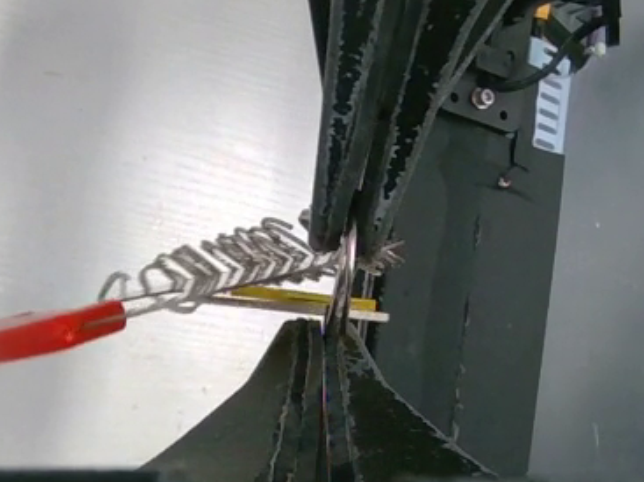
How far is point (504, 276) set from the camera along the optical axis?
19.16 inches

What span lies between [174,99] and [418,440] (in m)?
0.33

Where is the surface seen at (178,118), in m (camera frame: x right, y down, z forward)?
(-0.073, -0.062, 0.386)

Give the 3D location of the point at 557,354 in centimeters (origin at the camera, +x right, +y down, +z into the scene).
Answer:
(15.7, 7.6, 50.7)

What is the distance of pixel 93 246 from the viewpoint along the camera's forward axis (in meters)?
0.36

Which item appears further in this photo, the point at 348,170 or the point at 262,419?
the point at 348,170

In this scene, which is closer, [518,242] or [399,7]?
[399,7]

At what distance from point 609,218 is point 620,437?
6.11 inches

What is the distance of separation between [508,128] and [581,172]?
0.251ft

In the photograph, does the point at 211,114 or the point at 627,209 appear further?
the point at 627,209

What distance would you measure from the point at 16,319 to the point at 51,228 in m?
0.04

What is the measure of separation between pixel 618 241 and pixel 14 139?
15.90 inches

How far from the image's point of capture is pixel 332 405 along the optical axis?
9.9 cm

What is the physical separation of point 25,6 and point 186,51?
0.257 feet

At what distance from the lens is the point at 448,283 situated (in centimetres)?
46.5

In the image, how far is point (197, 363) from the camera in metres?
0.38

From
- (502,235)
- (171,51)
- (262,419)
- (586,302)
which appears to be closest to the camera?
(262,419)

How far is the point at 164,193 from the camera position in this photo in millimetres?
381

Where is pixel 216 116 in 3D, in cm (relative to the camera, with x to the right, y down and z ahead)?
(-5.4, -6.4, 39.6)

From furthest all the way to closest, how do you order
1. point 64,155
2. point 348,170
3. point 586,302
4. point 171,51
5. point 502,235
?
1. point 586,302
2. point 502,235
3. point 171,51
4. point 64,155
5. point 348,170

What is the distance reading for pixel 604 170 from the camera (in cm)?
53.5

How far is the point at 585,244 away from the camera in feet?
1.72

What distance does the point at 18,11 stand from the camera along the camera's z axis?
0.35 meters
